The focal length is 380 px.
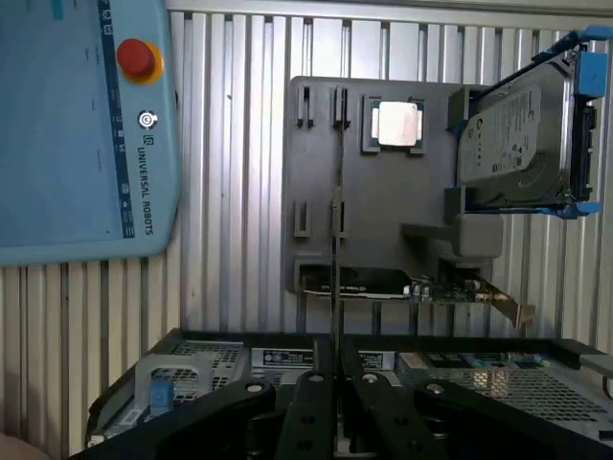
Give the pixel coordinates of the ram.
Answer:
[335, 249]

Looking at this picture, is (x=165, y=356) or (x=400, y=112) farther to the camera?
(x=400, y=112)

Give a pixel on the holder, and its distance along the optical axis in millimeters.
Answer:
(374, 211), 382 millimeters

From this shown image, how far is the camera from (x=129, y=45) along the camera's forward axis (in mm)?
312

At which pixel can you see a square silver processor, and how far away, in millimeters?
[396, 124], 366 millimeters

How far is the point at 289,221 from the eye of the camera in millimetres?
380

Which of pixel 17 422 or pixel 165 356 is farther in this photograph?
pixel 17 422

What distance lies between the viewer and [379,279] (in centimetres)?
32.3

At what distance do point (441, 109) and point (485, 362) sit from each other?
25.3cm

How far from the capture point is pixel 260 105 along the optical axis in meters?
0.382

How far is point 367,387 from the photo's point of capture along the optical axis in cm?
10.3

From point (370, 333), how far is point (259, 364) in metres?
0.118

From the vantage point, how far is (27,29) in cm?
33.1

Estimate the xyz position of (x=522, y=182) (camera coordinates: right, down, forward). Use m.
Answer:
(0.162, -0.039, 0.280)

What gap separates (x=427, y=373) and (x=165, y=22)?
1.283 feet

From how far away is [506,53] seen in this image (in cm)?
39.1

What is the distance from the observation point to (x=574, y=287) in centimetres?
40.4

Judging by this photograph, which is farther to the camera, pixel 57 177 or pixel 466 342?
pixel 466 342

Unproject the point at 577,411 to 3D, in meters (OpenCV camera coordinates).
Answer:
(0.197, 0.129, 0.271)

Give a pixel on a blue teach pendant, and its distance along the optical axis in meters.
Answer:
[78,124], 0.340 meters

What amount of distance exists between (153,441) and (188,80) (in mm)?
371
